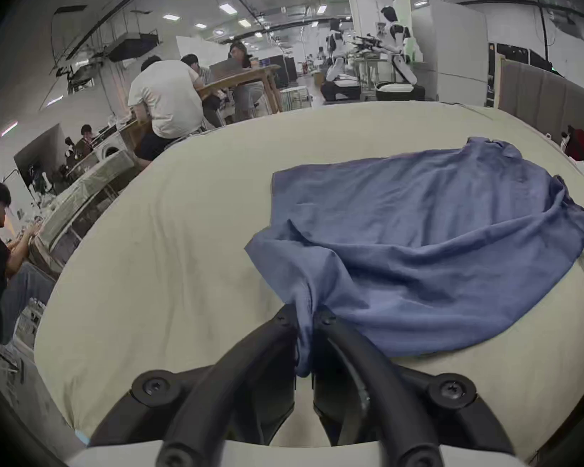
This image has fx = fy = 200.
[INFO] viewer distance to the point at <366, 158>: 36.3 centimetres
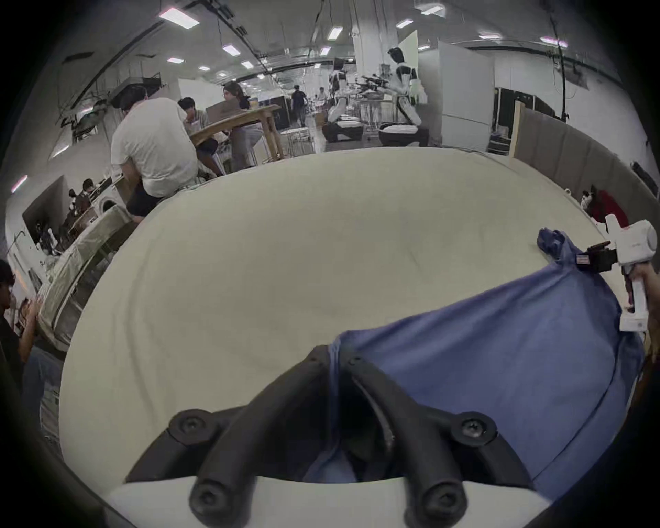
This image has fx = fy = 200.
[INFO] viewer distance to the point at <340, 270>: 25.4 centimetres
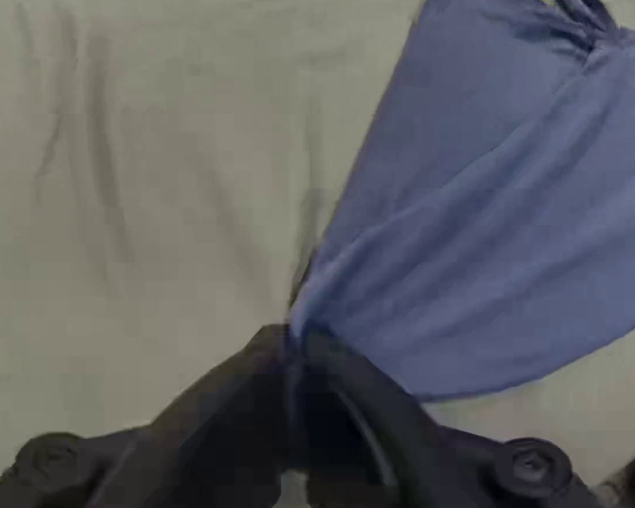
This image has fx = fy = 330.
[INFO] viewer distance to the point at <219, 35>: 19.8 centimetres
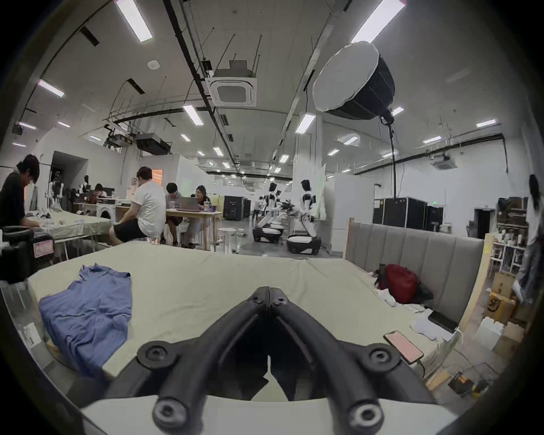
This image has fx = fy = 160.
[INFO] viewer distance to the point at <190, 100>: 414.7 centimetres
